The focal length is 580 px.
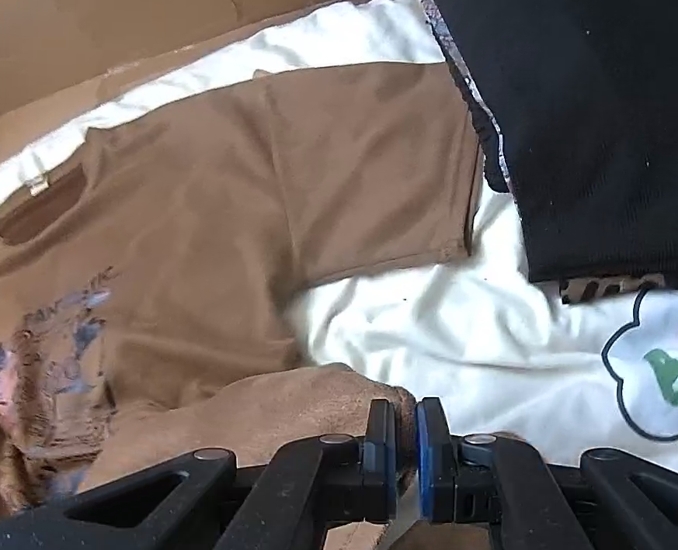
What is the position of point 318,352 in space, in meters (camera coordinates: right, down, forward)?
(-0.015, 0.055, 0.409)

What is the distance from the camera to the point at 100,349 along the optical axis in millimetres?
451

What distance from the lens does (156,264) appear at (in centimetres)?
47.7

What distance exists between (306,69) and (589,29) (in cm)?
27.2

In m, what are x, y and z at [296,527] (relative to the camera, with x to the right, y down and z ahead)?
(-0.006, 0.031, 0.067)

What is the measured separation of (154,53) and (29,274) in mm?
304

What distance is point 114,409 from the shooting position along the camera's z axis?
1.373ft

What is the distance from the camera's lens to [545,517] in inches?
2.61

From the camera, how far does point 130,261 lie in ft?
1.600

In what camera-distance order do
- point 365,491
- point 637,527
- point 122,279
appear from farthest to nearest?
point 122,279 → point 365,491 → point 637,527

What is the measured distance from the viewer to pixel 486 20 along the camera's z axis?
357 mm

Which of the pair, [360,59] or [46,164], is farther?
[46,164]

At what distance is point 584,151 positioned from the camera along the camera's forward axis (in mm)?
329

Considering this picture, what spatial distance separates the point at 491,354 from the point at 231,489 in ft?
0.998

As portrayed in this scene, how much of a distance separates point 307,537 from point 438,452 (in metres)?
0.037

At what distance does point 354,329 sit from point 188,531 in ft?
1.113

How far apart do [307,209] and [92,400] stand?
23.4 cm

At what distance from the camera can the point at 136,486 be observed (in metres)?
0.078

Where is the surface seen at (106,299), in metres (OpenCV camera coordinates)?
(-0.205, 0.021, 0.477)

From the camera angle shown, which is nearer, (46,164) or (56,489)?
(56,489)

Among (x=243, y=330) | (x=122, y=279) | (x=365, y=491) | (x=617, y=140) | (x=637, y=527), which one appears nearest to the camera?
(x=637, y=527)

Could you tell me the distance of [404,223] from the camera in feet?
1.383
